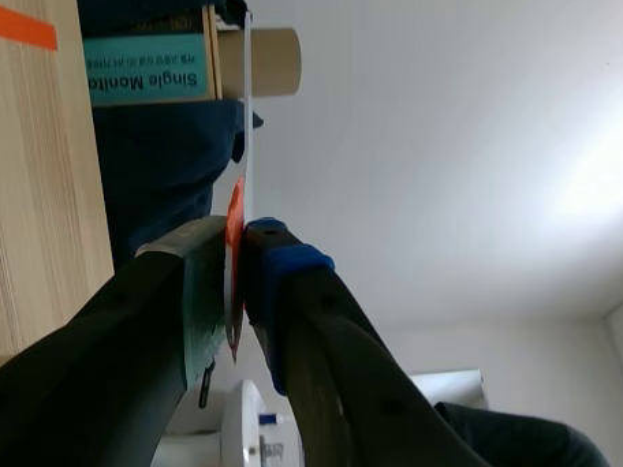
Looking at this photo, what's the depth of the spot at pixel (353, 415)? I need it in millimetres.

approximately 65 millimetres

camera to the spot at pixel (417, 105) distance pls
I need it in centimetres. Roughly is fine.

approximately 125 centimetres

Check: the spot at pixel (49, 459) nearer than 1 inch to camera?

no

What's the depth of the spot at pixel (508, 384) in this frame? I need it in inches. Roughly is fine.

approximately 95 inches

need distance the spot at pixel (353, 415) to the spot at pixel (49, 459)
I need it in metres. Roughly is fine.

approximately 0.04 metres

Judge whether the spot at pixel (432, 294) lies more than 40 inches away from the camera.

yes

